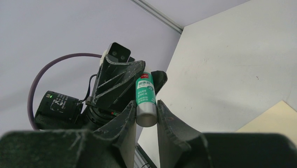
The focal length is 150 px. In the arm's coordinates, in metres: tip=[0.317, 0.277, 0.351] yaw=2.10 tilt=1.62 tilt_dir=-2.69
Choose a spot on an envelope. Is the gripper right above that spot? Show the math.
Envelope: pixel (276, 119)
Spot straight below the gripper: (147, 103)
Gap right in the picture ≈ 0.018 m
Gap up in the picture ≈ 0.089 m (measured in the arm's xy plane; from this camera angle, the point appears below the landing spot)
Picture right, in the arm's axes = (cos(yaw), sin(yaw)) = (cos(2.10), sin(2.10)) = (-0.505, 0.863)
Picture up, in the arm's axes = (-sin(yaw), cos(yaw)) = (-0.863, -0.505)
Move = gap right × picture right + gap up × picture up = 0.018 × (-0.505, 0.863) + 0.089 × (-0.863, -0.505) = (-0.086, -0.029) m
Goal = tip + move = (0.317, 0.277) + (-0.086, -0.029) = (0.231, 0.248) m
Length of the move = √((-0.086)² + (-0.029)²) = 0.091 m
Lined up (within 0.02 m)? 0.091 ≥ 0.02, so no
